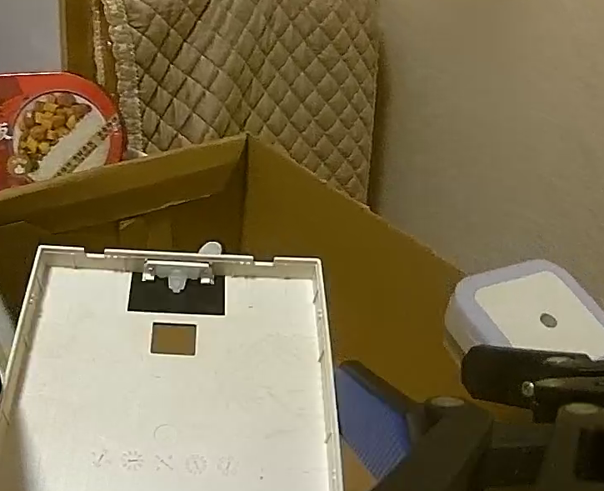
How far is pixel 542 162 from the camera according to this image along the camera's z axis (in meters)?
0.80

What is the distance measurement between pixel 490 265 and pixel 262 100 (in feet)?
1.38

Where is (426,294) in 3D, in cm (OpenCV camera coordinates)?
(7.1, 2.8, 35.1)

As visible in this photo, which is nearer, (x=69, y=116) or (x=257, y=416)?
(x=257, y=416)

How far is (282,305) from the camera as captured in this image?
176 mm

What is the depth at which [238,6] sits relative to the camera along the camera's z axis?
0.71 meters

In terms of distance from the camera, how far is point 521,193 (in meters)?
0.84

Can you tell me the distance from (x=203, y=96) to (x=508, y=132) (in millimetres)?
421

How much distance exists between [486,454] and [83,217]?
343mm

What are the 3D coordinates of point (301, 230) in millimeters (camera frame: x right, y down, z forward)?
(-1, -10, 432)

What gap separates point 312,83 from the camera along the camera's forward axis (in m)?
0.82

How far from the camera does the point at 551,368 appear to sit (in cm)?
16.9

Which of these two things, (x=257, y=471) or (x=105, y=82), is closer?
(x=257, y=471)

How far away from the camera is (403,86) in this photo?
0.95 meters

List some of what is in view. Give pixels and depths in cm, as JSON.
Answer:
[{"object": "open cardboard box", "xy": [383, 264], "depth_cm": 37.4}, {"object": "flat white plastic panel", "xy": [167, 396], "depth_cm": 15.1}, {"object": "red meal bowl", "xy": [21, 136], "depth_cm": 54.3}]

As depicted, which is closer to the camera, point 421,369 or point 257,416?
point 257,416

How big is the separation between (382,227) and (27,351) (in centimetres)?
24.6

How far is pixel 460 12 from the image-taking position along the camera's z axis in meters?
0.82
